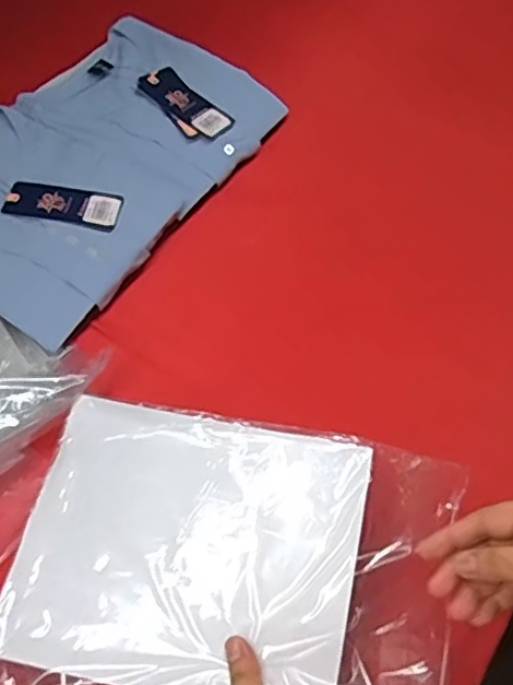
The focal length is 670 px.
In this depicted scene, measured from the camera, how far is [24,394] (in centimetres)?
55.7

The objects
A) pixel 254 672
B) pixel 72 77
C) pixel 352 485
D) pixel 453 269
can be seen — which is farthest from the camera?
pixel 72 77

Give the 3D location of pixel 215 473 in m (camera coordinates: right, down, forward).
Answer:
(-0.033, 0.104, 0.529)

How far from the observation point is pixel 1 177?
0.720 meters

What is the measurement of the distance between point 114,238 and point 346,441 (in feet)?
1.060

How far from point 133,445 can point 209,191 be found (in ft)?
1.066

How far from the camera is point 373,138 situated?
76.9 cm

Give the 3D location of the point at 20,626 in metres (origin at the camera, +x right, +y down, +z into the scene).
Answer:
(-0.173, 0.208, 0.485)

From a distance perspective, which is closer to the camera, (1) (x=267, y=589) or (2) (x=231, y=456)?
(1) (x=267, y=589)

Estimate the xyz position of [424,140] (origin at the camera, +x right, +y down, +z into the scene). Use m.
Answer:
(0.190, -0.229, 0.758)

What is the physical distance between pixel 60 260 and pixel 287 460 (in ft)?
1.024

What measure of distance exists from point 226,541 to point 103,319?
0.278 metres

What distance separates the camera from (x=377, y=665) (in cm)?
46.2

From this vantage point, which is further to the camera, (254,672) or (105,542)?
(105,542)

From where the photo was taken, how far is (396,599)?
486 millimetres

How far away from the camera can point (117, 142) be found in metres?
0.749

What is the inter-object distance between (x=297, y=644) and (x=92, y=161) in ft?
1.745

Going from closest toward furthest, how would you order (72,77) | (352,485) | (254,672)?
(254,672) → (352,485) → (72,77)

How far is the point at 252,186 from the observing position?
2.545 ft

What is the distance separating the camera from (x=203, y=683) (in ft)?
1.512

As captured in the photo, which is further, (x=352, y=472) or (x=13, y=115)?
(x=13, y=115)

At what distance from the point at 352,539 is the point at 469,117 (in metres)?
0.560

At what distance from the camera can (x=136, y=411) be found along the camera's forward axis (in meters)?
0.554
